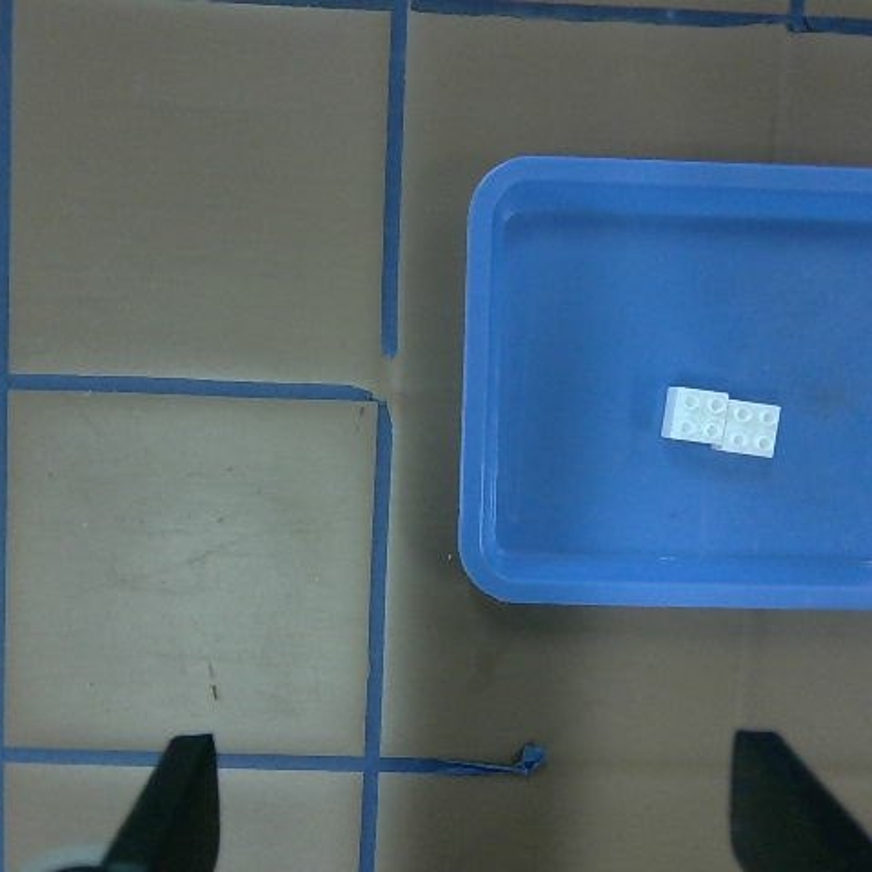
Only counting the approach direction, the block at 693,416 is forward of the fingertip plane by 0.365 m.
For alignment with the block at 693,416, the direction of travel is right.
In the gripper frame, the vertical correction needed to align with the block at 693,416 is 0.031 m up.
